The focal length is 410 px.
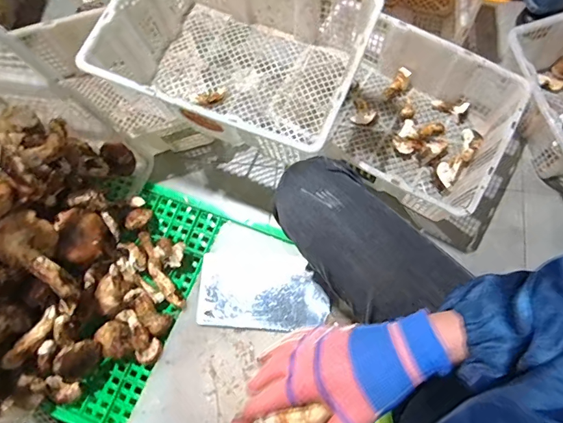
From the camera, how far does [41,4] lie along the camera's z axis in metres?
1.241

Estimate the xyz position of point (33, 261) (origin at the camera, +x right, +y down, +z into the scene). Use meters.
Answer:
(-0.338, 0.069, 0.587)

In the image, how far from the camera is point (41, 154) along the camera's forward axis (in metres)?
0.610

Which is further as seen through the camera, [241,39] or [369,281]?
[241,39]

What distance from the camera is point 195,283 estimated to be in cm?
70.1

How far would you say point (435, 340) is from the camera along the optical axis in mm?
319

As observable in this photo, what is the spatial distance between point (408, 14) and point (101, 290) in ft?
3.384

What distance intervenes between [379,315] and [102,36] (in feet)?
2.306

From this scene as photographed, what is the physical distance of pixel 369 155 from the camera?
998 mm

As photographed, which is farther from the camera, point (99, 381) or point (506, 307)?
point (99, 381)

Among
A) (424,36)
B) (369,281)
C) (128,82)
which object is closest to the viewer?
(369,281)

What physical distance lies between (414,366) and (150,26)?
85.4cm

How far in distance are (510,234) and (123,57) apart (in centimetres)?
91.5

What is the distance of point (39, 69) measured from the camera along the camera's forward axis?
0.540 m

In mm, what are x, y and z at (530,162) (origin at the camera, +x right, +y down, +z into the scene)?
(608, -120, 966)

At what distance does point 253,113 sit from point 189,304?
0.419 metres

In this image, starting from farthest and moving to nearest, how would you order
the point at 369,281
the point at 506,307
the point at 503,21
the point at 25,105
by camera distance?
the point at 503,21 > the point at 25,105 > the point at 369,281 > the point at 506,307

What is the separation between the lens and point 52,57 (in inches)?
40.56

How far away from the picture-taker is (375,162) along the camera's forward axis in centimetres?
99.3

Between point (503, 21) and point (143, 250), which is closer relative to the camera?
point (143, 250)

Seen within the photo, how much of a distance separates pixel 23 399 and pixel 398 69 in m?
1.019

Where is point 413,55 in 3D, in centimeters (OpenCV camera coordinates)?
(31.9, -37.5, 97.3)

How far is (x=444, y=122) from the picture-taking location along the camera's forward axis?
1.005m
